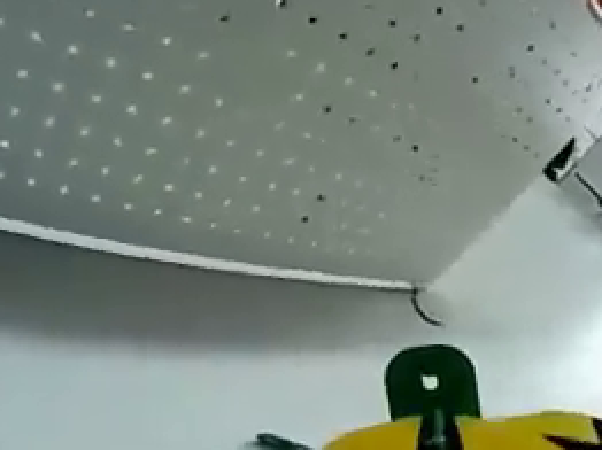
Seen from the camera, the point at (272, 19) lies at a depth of 28 centimeters.
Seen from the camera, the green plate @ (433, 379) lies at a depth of 13 centimeters.
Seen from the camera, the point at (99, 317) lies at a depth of 33 centimeters.
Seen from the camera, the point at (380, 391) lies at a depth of 43 centimeters.
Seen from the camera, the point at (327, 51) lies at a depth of 31 centimeters.
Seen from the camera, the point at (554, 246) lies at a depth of 112 centimeters.
